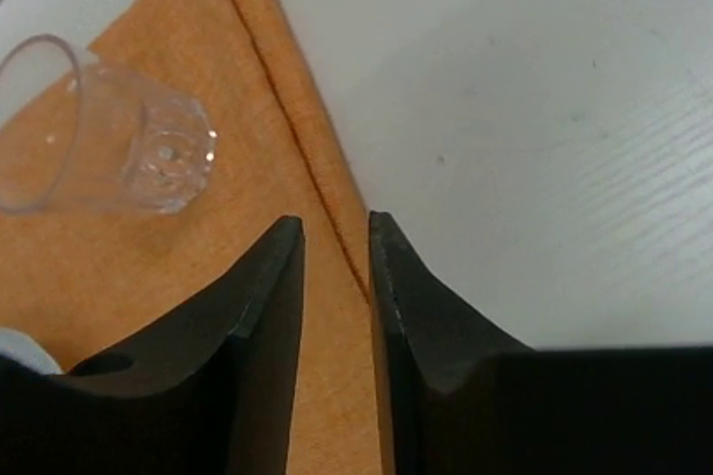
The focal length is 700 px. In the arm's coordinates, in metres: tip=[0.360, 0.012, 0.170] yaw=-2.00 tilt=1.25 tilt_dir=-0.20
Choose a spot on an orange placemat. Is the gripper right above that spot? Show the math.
Orange placemat: at (76, 279)
Spot straight below the gripper: (566, 282)
Offset right in the picture ≈ -0.285 m
Offset up in the picture ≈ 0.019 m
Picture right, in the arm's axes = (cos(yaw), sin(yaw)) = (cos(-2.00), sin(-2.00)) = (-0.416, -0.909)
Picture up, in the arm's axes = (-sin(yaw), cos(yaw)) = (0.909, -0.416)
Move = offset right × picture right + offset up × picture up = -0.285 × (-0.416, -0.909) + 0.019 × (0.909, -0.416) = (0.136, 0.251) m
Target = tip + move = (0.360, 0.012) + (0.136, 0.251) = (0.496, 0.263) m
Distance to move = √(0.136² + 0.251²) = 0.285 m
Lined up (within 0.02 m)? 0.285 ≥ 0.02, so no
